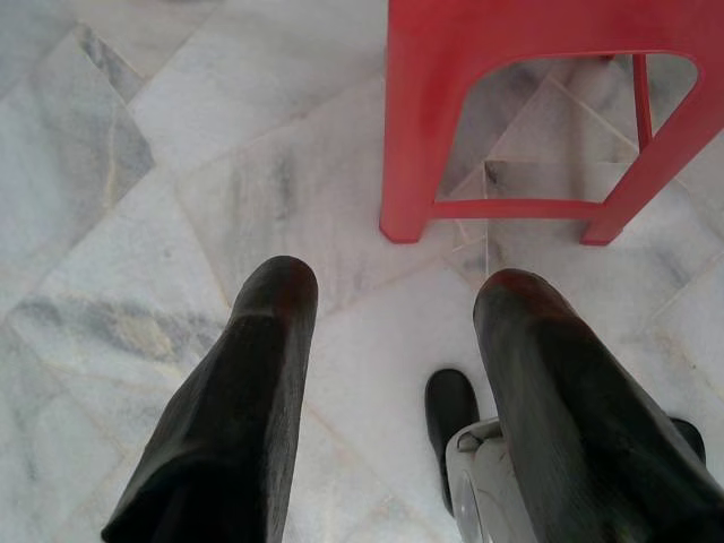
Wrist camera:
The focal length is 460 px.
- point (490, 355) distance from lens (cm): 9.7
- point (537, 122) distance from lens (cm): 69.1
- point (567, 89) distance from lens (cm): 69.4
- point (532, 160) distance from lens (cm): 68.3
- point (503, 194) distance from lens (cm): 68.0
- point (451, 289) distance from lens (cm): 66.4
